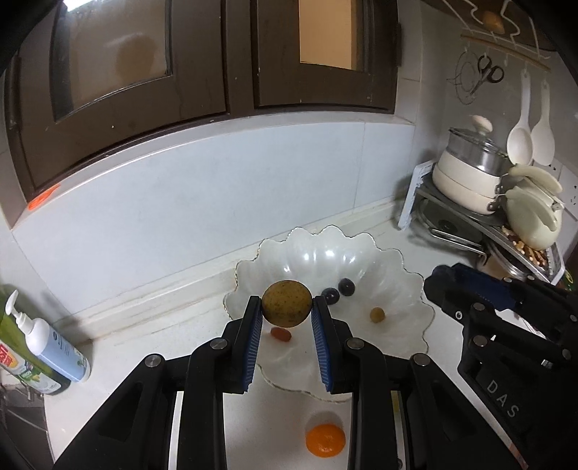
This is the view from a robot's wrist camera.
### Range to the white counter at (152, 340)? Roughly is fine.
approx. 288 millimeters

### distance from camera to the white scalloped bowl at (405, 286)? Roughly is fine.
approx. 309 millimeters

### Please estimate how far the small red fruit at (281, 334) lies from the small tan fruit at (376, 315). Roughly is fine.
approx. 145 millimeters

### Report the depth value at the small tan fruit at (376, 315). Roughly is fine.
approx. 304 millimeters

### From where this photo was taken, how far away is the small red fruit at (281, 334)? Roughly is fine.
approx. 288 millimeters

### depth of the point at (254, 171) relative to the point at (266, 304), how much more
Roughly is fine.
approx. 181 millimeters

